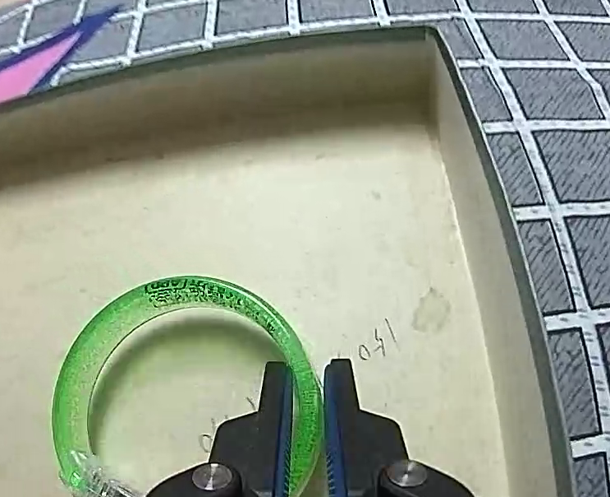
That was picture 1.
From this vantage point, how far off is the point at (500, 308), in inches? Estimated at 5.1 inches.
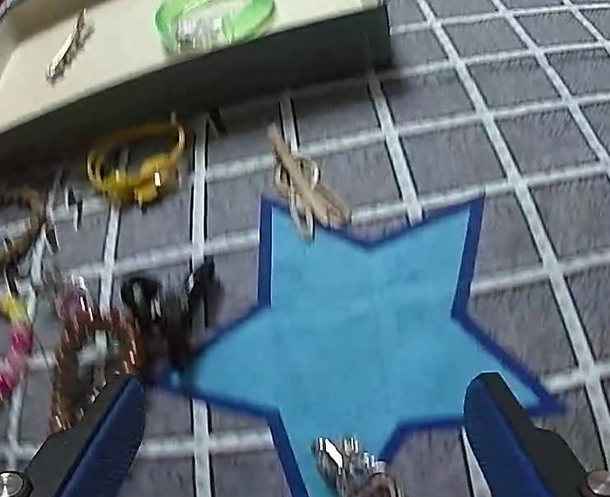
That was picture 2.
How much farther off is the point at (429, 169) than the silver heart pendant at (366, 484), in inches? Depth difference is 2.5 inches.
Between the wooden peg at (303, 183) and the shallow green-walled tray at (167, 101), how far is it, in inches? Close to 3.5 inches.
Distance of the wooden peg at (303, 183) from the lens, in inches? Roughly 8.1 inches from the viewpoint.
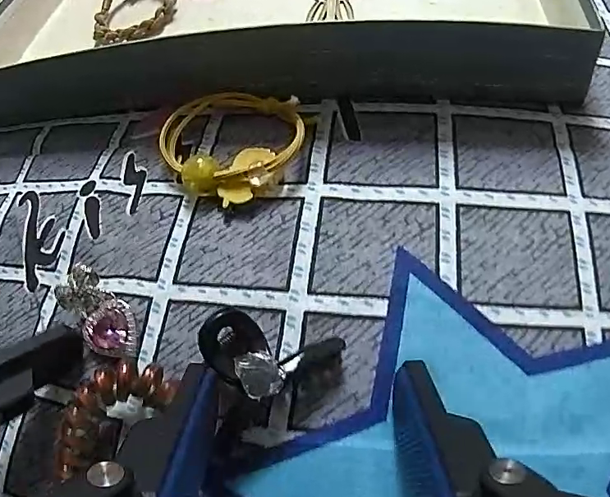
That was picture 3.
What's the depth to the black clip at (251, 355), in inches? It's about 4.8 inches away.
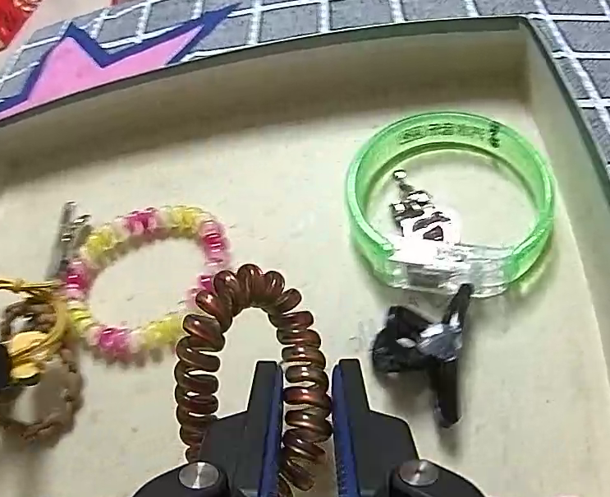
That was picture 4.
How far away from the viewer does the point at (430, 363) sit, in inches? Maybe 5.5 inches.
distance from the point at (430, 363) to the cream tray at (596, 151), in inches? It comes to 3.5 inches.
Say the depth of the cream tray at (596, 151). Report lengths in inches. Roughly 5.6 inches.
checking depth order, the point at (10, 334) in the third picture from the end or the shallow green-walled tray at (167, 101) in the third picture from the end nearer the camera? The point at (10, 334) in the third picture from the end is in front.
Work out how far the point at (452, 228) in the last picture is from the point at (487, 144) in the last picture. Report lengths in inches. Looks like 1.8 inches.
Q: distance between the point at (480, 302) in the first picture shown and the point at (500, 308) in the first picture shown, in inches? It comes to 0.6 inches.
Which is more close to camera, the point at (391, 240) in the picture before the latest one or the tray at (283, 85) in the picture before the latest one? That would be the point at (391, 240) in the picture before the latest one.
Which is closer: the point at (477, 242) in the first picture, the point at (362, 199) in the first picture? The closer one is the point at (477, 242) in the first picture.
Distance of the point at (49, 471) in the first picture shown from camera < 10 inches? Yes.
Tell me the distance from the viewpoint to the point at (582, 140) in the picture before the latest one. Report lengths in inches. Approximately 6.3 inches.
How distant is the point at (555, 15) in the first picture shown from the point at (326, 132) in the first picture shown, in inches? approx 5.6 inches
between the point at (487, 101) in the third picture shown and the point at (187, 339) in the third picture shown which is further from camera The point at (487, 101) in the third picture shown.
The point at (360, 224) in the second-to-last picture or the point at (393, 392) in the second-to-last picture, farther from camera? The point at (360, 224) in the second-to-last picture lies farther out.
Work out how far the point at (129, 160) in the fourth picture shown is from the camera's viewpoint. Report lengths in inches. Approximately 9.3 inches.
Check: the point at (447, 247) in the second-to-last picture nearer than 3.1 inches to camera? No.
